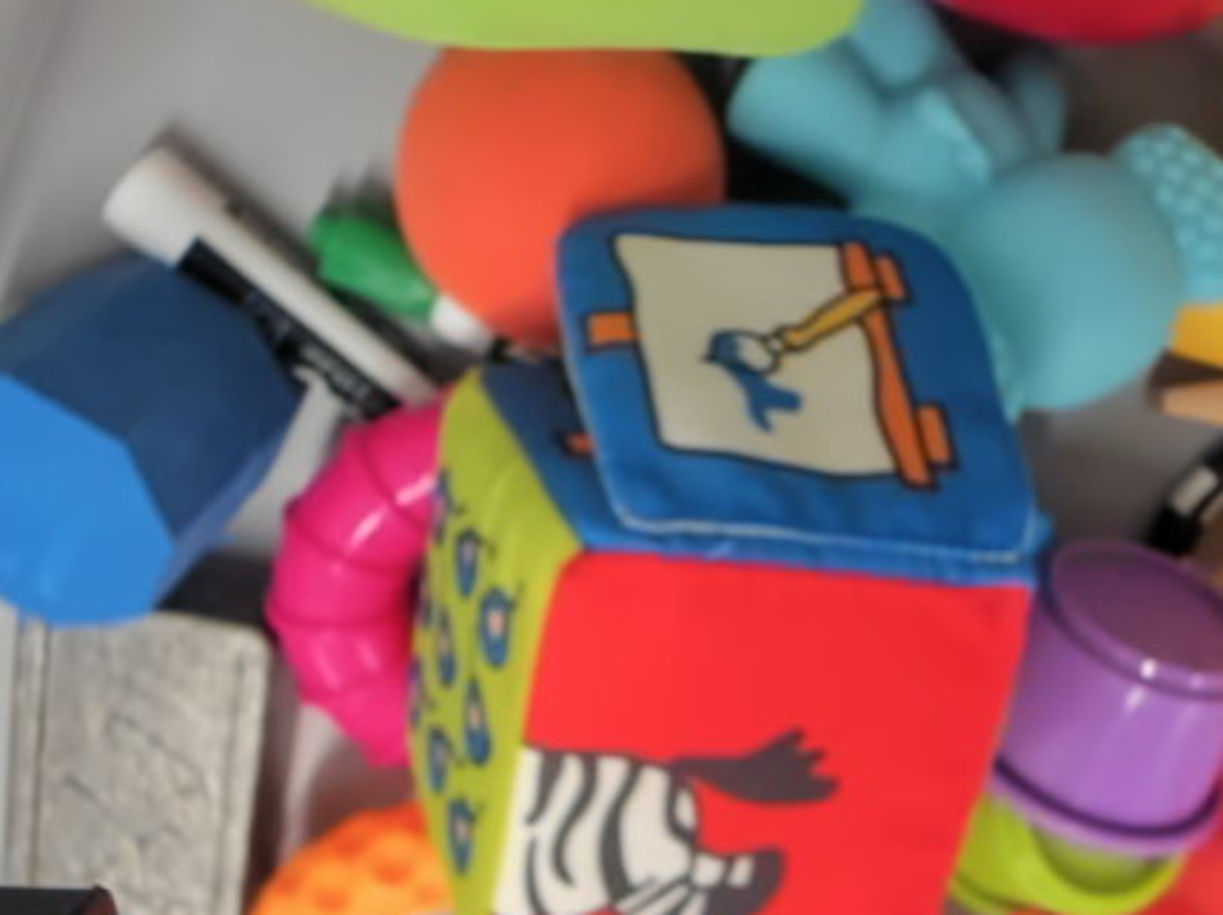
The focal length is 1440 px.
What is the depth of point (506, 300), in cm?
25.6
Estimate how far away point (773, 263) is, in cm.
23.8
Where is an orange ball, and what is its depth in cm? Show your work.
Location: (525, 146)
Edge pixels: (397, 196), (716, 201)
Size in the image = sqrt((716 - 397)^2 + (201 - 196)^2) = 319 px
True size: about 5.6 cm
Depth = focal length * true size / size in the image = 1440 * 5.6 / 319 = 25.3 cm
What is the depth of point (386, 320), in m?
0.301
